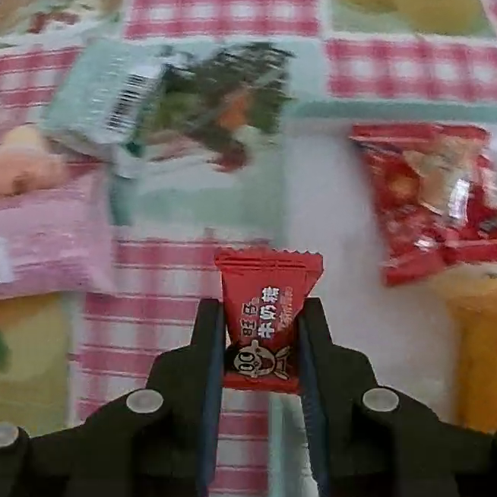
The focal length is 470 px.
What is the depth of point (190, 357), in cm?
9.3
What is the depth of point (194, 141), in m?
0.247
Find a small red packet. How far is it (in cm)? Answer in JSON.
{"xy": [266, 286], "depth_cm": 11.8}
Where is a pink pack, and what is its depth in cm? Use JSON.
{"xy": [42, 242], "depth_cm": 19.2}
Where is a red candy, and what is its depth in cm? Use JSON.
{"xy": [439, 214], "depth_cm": 18.3}
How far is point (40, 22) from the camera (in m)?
0.285
